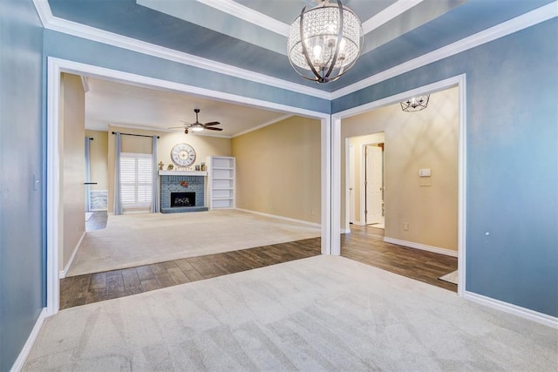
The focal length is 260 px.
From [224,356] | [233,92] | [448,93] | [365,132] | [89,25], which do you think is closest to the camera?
[224,356]

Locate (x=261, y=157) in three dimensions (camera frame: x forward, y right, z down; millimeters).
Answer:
(8961, -612, -985)

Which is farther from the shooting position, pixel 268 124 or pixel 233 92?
pixel 268 124

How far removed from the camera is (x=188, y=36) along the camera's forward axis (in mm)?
2525

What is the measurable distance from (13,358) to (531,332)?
11.5 ft

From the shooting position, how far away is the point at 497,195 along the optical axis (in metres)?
2.39

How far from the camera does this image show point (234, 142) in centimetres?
1087

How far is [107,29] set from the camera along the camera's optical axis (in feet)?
7.86

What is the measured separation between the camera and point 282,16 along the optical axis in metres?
2.77

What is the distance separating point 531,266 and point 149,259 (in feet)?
14.2

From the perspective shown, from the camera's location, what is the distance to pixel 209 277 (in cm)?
313

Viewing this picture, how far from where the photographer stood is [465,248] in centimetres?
260

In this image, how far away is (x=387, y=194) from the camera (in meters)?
5.13

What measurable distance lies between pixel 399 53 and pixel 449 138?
1.99m

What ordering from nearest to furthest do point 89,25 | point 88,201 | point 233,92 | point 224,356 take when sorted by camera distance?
point 224,356
point 89,25
point 233,92
point 88,201

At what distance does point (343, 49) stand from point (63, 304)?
3.30m

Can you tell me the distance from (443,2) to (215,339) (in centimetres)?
324

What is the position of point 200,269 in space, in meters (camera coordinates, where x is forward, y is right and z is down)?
(3.40, -1.01, 1.09)

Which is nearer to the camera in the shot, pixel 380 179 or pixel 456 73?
pixel 456 73

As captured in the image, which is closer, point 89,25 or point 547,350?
point 547,350

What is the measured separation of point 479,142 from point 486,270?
1210 mm

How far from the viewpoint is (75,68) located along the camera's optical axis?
7.68 ft

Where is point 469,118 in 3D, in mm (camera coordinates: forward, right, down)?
(2566, 1867, -658)
